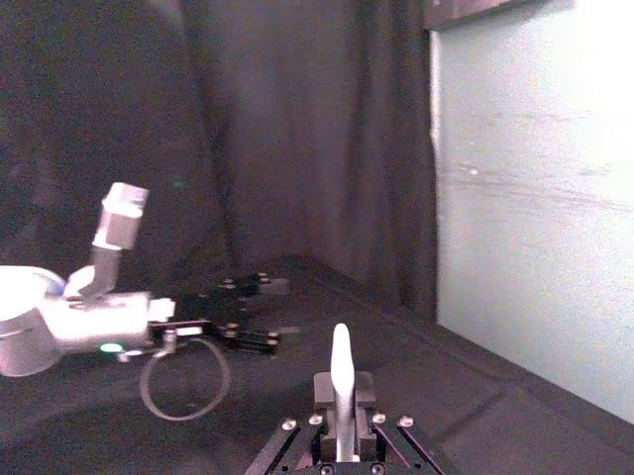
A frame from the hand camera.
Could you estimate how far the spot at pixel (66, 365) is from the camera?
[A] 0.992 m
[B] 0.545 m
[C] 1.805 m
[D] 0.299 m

B

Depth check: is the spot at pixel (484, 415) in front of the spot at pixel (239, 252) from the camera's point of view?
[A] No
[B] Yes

B

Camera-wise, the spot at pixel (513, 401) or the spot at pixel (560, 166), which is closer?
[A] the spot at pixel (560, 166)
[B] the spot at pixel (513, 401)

B

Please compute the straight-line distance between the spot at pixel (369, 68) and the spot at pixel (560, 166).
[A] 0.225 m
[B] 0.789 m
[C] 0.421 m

C

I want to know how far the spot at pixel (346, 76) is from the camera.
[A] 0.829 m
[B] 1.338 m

A

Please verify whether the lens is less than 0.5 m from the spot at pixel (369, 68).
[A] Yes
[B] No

B

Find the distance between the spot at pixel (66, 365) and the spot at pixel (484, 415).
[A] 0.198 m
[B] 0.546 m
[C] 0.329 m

B

